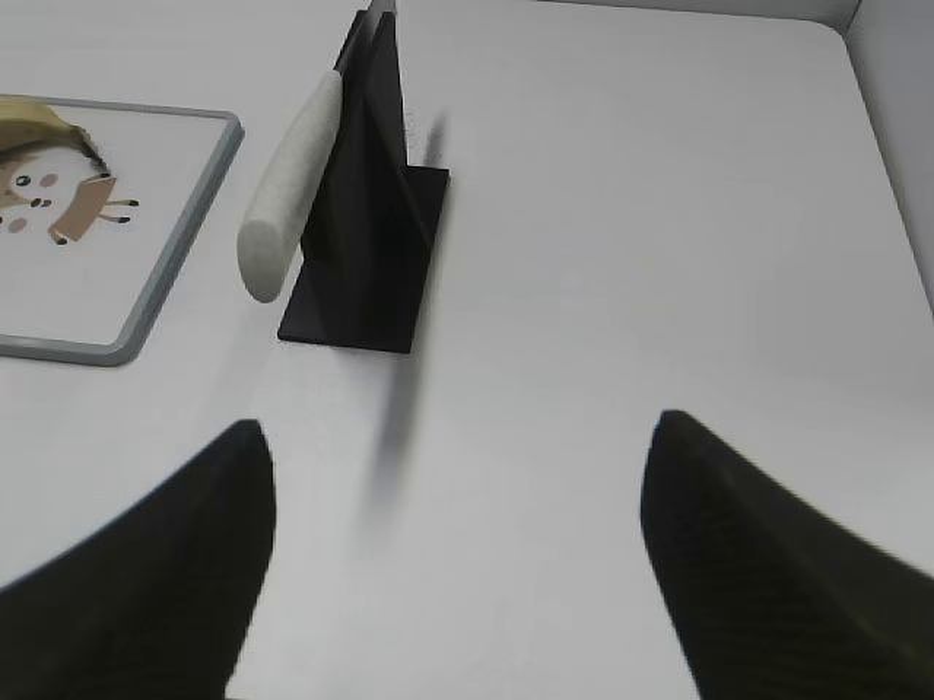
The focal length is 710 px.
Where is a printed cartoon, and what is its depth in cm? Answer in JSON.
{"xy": [40, 181], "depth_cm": 48.6}
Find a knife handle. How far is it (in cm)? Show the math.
Position in the image: (280, 207)
Edge pixels: (264, 173), (316, 193)
Size in the image = √((316 − 264)² + (193 − 173)²) = 56 px
Actual size ≈ 2.2 cm
Distance from the camera = focal length × actual size ÷ size in the image = 710 × 2.2 ÷ 56 = 27.9 cm
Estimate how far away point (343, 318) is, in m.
0.40
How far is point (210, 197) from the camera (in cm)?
48.8
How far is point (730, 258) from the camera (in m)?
0.45
